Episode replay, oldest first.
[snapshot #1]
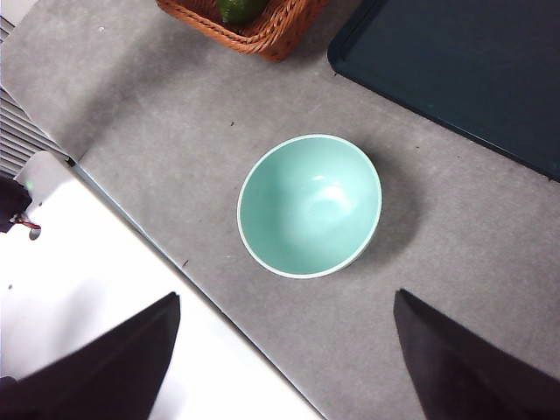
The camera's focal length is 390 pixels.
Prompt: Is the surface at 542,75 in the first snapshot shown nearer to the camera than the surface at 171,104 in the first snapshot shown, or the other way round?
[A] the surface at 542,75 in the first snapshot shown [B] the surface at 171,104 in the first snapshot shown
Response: [A] the surface at 542,75 in the first snapshot shown

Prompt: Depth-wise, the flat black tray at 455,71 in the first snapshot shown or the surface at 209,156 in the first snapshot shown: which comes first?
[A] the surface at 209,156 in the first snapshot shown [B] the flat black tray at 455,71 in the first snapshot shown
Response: [B] the flat black tray at 455,71 in the first snapshot shown

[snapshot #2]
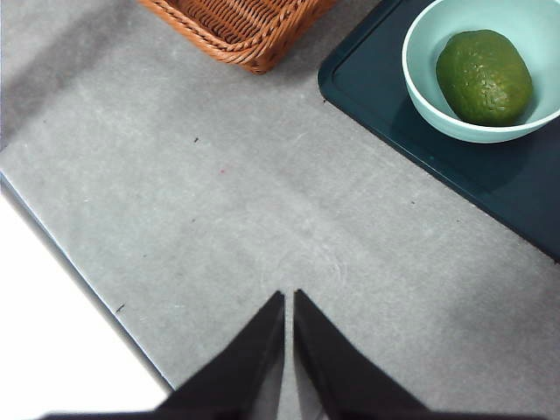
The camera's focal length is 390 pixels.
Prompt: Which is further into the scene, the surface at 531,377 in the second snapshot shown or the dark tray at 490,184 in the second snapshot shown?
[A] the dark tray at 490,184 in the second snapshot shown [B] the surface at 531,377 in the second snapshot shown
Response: [A] the dark tray at 490,184 in the second snapshot shown

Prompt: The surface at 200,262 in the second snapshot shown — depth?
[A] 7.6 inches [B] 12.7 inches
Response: [B] 12.7 inches

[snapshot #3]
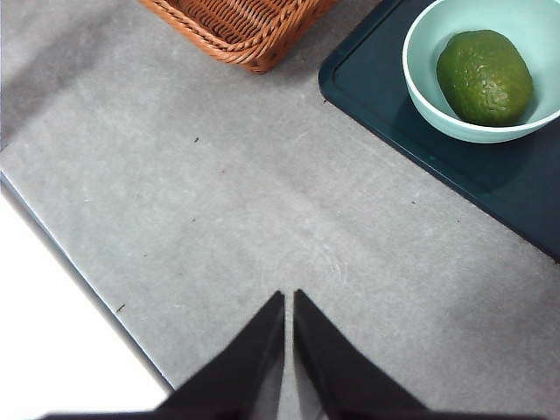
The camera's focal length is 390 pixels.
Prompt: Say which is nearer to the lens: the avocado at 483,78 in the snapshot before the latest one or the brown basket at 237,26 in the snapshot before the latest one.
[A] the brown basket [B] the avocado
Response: [B] the avocado

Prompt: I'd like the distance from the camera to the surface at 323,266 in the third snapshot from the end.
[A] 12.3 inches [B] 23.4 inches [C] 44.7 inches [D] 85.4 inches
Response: [A] 12.3 inches

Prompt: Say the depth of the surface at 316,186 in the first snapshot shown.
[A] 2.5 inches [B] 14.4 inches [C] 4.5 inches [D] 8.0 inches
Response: [B] 14.4 inches

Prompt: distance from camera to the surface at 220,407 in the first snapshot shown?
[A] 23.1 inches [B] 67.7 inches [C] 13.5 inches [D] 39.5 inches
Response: [C] 13.5 inches

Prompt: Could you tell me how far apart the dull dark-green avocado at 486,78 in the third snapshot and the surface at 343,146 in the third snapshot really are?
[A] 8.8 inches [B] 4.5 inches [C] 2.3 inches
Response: [B] 4.5 inches

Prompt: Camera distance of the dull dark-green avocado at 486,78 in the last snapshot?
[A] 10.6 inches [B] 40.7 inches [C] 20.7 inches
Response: [A] 10.6 inches

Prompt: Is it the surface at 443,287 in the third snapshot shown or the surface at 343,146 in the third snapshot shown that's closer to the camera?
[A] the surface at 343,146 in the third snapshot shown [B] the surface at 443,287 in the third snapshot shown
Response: [B] the surface at 443,287 in the third snapshot shown

